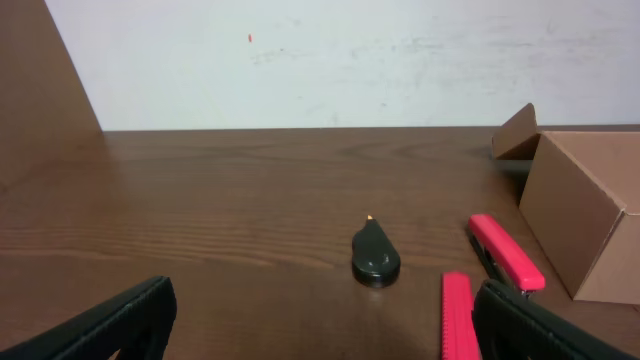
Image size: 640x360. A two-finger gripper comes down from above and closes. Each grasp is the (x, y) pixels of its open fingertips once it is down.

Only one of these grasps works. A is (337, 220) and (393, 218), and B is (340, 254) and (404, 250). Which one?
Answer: B

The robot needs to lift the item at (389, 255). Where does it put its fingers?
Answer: [[338, 258], [397, 246]]

